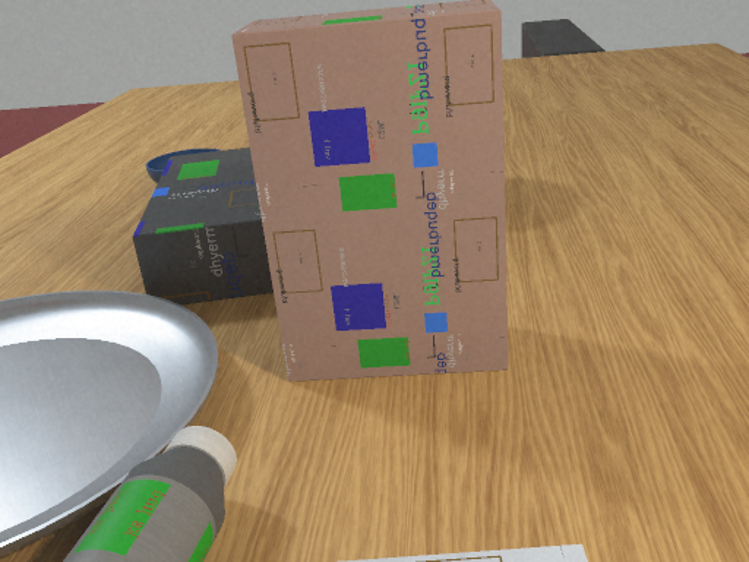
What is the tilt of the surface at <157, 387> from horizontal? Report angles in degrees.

3 deg.

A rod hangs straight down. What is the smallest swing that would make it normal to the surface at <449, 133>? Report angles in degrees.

90 deg.

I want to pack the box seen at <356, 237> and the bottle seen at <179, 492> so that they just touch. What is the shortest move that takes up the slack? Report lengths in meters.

0.091 m.

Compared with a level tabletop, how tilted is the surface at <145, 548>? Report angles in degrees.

36 deg.

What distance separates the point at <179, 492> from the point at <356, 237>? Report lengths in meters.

0.155 m.

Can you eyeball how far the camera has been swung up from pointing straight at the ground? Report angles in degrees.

65 deg.

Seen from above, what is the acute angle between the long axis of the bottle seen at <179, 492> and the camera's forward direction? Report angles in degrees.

14 deg.

